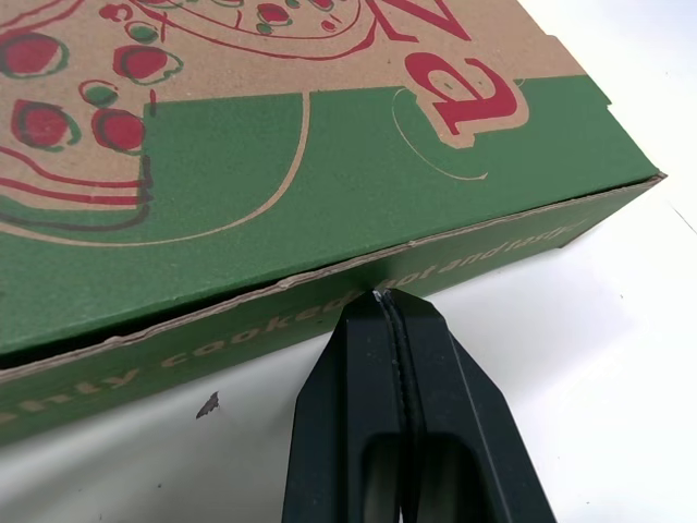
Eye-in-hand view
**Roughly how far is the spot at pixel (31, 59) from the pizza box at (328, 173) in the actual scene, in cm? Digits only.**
6.2

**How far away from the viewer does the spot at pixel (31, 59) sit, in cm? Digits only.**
8.3

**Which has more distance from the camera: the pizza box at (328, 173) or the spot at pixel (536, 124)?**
spot at pixel (536, 124)

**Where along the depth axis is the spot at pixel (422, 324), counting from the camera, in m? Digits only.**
0.081

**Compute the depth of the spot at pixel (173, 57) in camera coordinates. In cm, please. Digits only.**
9.5

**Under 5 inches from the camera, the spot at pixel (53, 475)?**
Yep

